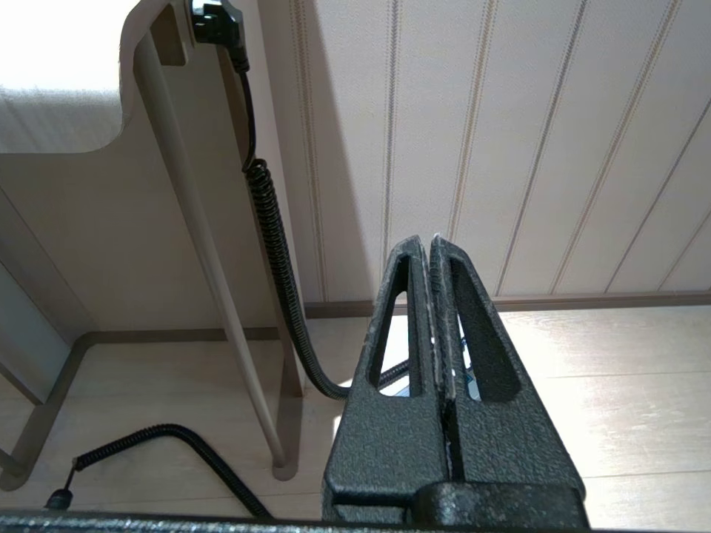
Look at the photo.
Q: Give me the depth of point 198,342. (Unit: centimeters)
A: I'd say 100.2 cm.
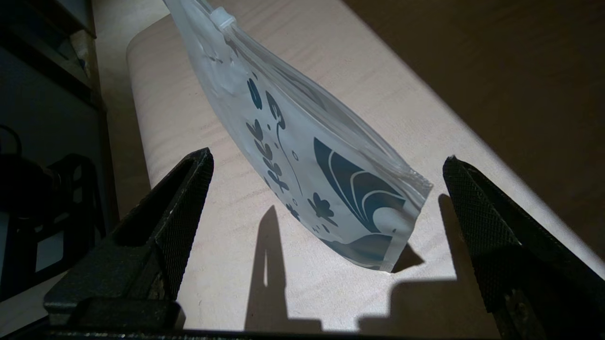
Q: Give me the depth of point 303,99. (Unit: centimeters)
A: I'd say 9.7 cm.
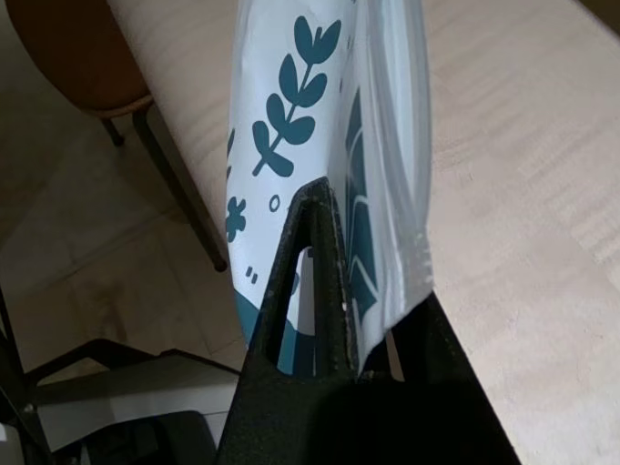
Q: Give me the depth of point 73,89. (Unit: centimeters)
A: I'd say 75.6 cm.
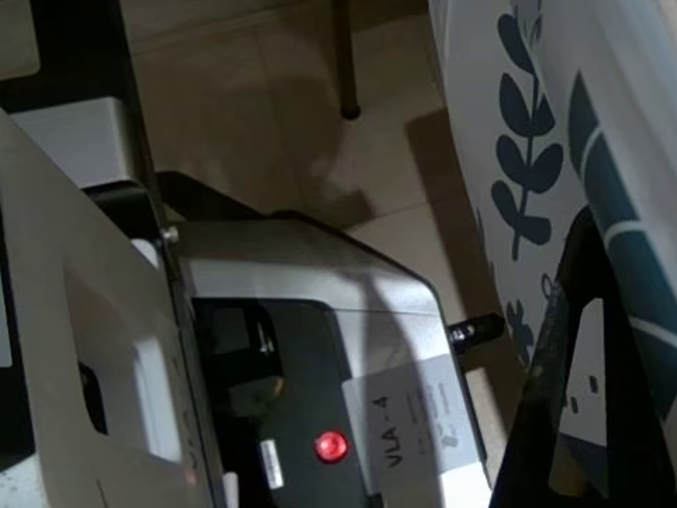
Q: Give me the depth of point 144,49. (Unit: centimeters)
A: I'd say 128.9 cm.
